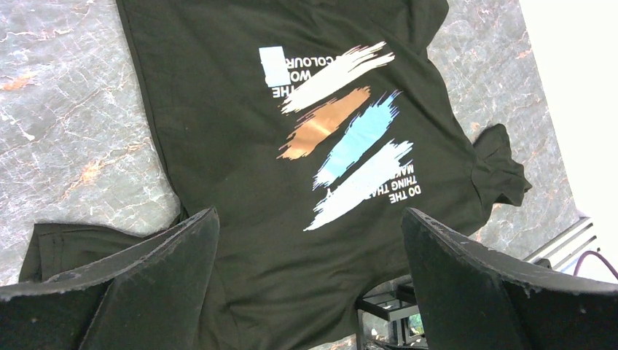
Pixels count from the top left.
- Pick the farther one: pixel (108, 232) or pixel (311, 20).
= pixel (311, 20)
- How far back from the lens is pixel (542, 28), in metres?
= 0.677
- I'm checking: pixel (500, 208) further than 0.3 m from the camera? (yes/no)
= Yes.
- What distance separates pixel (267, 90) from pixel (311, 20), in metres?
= 0.122
